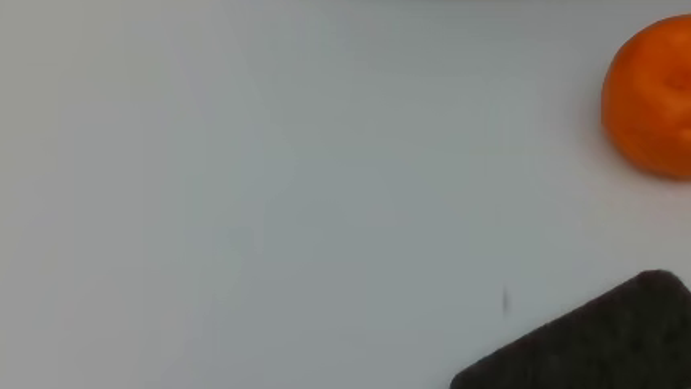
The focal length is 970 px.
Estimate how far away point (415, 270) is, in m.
0.42
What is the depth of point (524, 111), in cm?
47.6
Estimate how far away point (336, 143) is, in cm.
46.4
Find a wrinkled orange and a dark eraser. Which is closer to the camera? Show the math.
Wrinkled orange: at (688, 97), depth ≈ 42.0 cm
Dark eraser: at (592, 378), depth ≈ 37.9 cm
Depths: 37.9 < 42.0
Closer: dark eraser
